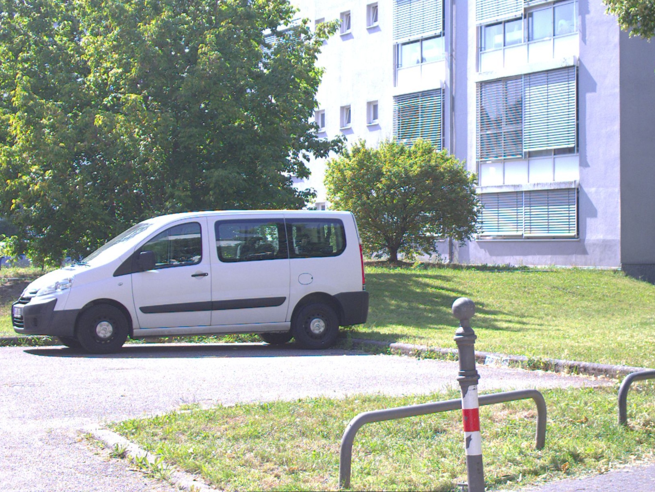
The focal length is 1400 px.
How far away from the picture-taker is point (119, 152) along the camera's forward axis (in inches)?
1135

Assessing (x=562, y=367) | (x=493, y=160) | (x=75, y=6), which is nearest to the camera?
(x=562, y=367)

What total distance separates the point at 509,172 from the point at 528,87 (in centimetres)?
243

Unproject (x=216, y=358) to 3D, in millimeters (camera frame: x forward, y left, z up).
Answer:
(17572, 1390, -1399)

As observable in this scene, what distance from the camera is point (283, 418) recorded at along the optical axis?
32.4ft

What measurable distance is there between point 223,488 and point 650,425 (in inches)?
145

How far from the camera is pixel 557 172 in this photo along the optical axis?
3667cm

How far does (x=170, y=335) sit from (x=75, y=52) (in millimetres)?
11353

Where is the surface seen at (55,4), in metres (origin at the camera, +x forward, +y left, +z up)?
(28.26, 5.48, 4.82)

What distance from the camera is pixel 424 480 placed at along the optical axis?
26.2 feet

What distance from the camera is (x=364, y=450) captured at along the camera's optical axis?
8.74 m

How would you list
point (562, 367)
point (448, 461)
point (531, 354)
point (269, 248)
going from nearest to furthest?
1. point (448, 461)
2. point (562, 367)
3. point (531, 354)
4. point (269, 248)

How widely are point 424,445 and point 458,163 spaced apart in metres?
26.6

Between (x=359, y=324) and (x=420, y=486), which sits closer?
(x=420, y=486)

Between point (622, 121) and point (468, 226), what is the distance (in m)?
4.73

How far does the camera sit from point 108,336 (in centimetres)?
1819

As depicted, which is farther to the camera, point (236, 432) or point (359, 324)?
point (359, 324)

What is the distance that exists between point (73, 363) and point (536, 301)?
1246 cm

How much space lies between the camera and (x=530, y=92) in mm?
41494

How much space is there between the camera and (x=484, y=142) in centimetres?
3941

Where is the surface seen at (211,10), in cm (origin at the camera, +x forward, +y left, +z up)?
(2956, 244, 493)

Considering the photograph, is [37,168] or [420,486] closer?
[420,486]

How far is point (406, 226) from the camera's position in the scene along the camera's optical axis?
3437 cm
